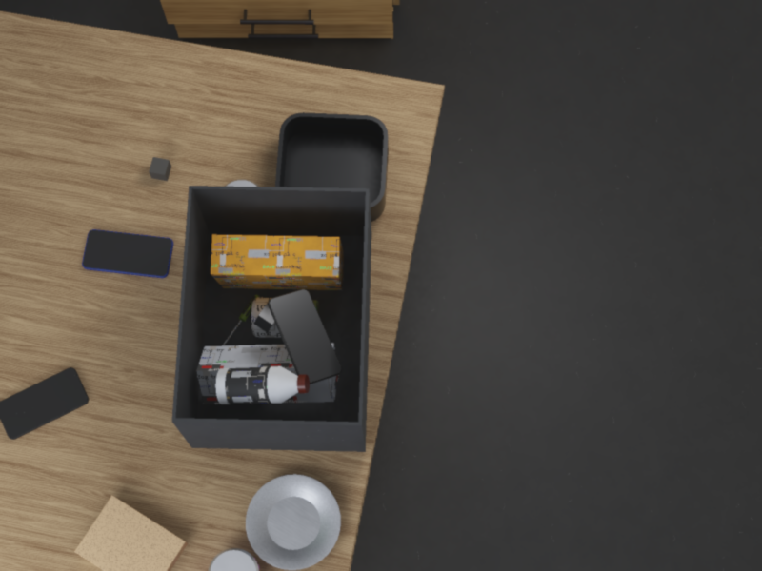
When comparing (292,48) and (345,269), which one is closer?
(345,269)

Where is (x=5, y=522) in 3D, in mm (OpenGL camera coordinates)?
(-640, -405, -2352)

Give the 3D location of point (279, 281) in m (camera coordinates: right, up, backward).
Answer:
(-0.174, 0.007, -2.374)

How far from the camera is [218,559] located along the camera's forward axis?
229.4 cm

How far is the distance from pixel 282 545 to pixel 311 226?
1.840 feet

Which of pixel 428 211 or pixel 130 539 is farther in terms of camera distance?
pixel 428 211

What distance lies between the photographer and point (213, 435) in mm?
2275

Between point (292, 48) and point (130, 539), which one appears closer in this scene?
point (130, 539)

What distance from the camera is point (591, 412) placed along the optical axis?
9.873ft

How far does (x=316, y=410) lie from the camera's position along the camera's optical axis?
7.876 feet

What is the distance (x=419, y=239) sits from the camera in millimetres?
3137

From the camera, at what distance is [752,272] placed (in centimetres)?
310.1

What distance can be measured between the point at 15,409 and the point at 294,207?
0.601m

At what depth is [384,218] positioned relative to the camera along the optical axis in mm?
2510

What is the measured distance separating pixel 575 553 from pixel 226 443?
94.0cm

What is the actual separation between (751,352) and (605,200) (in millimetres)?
473

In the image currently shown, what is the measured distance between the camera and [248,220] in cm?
243.5
